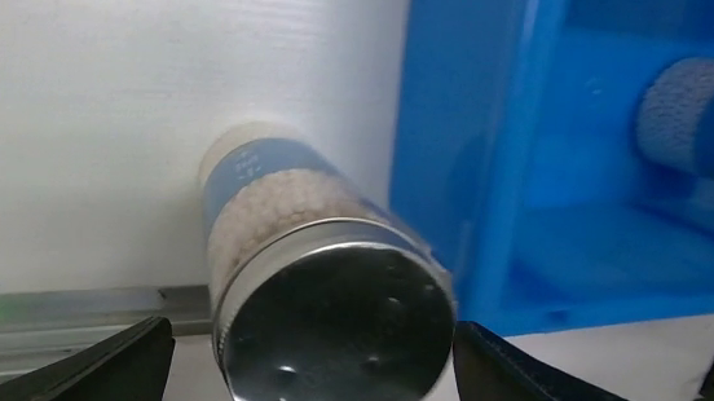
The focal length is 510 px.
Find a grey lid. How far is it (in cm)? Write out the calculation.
Position in the image: (335, 321)
Edges: (225, 375), (446, 287)
Size in the image = √((446 − 225)² + (375 − 287)²) = 238 px
Physical size ≈ 5.6 cm
Distance = focal length × physical size / size in the image = 510 × 5.6 / 238 = 12.0 cm
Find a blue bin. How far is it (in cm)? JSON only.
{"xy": [560, 230], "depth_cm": 25.5}
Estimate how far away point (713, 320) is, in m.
0.376
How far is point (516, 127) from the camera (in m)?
0.147
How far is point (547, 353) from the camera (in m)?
0.345
